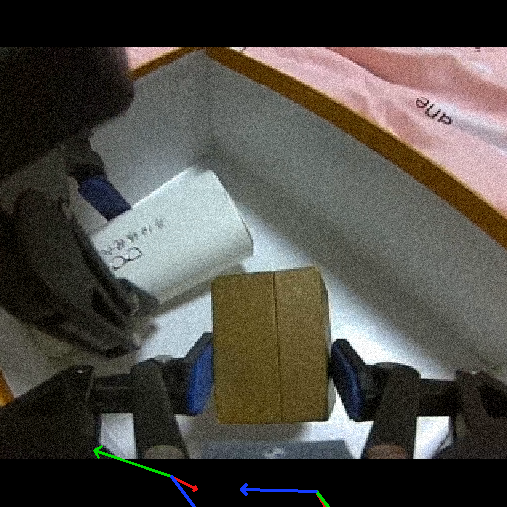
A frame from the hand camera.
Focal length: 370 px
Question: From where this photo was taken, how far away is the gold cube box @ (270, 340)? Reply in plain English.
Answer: Along the camera's viewing axis, the gold cube box @ (270, 340) is 127 millimetres out.

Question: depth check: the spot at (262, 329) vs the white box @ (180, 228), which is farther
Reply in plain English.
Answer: Measured from the camera, the farther of the spot at (262, 329) and the white box @ (180, 228) is the white box @ (180, 228).

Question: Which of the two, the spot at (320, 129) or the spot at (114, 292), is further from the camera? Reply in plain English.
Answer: Given the spot at (320, 129) and the spot at (114, 292), the farther one from the lens is the spot at (320, 129).

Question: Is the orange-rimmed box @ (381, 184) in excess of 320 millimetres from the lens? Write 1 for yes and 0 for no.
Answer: 0

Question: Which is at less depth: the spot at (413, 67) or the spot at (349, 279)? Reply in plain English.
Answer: Of the spot at (413, 67) and the spot at (349, 279), the one in front from the camera's view is the spot at (349, 279).

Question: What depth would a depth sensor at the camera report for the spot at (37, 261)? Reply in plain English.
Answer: The camera's distance to the spot at (37, 261) comes out to 106 millimetres.

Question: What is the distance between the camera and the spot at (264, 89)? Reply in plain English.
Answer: Looking through the camera, the spot at (264, 89) is about 233 millimetres away.

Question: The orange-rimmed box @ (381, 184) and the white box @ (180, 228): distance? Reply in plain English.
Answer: The distance separating the orange-rimmed box @ (381, 184) and the white box @ (180, 228) is roughly 122 millimetres.

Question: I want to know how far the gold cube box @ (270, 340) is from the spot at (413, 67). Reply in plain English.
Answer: The 3D distance between the gold cube box @ (270, 340) and the spot at (413, 67) comes to 423 millimetres.

